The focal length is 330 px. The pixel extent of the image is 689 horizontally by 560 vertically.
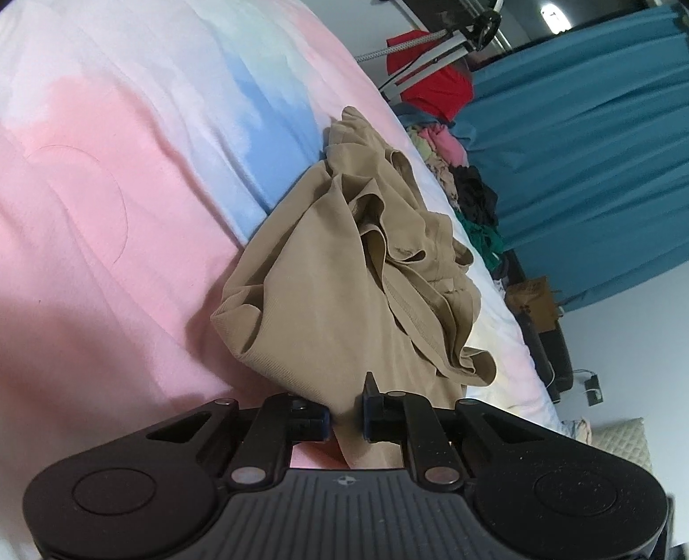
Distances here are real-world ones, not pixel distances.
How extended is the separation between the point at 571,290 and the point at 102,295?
7.426 ft

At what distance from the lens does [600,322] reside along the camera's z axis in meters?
1.568

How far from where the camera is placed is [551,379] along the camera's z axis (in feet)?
4.192

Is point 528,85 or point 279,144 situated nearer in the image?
point 279,144

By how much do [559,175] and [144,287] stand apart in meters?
1.849

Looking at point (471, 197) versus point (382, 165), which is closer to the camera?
point (382, 165)

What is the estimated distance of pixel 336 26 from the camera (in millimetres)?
1257

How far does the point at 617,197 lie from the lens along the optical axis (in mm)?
1300

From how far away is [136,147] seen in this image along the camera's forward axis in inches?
5.80

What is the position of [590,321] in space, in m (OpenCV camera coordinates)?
(1.538, 0.236, 1.629)

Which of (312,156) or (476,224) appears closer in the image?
(312,156)

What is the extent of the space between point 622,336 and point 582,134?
1.147 m

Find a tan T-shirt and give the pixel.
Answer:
(343,275)

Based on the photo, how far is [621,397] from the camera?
1.163m

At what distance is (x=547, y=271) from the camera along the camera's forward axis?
1.733m

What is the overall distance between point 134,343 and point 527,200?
6.073 ft

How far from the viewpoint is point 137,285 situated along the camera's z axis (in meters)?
0.128

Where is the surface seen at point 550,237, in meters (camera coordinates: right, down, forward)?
(1.164, -0.256, 1.598)
